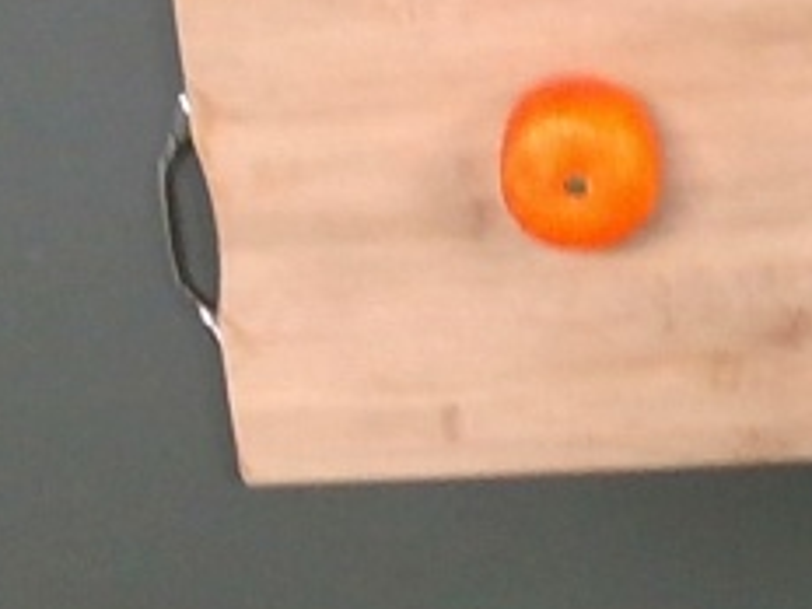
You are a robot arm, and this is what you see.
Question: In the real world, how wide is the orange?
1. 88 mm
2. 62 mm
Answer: 2

